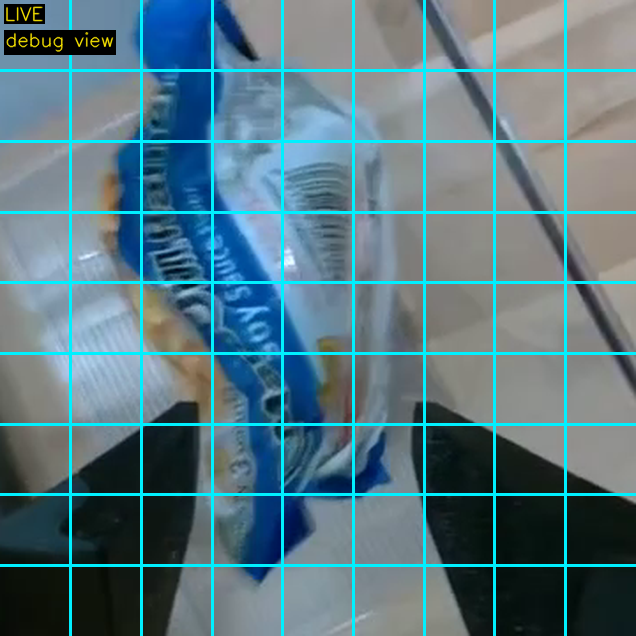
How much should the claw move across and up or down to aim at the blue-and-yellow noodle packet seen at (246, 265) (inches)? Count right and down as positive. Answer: -0.4, -1.1
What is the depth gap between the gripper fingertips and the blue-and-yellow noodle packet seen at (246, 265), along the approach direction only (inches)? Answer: 0.3
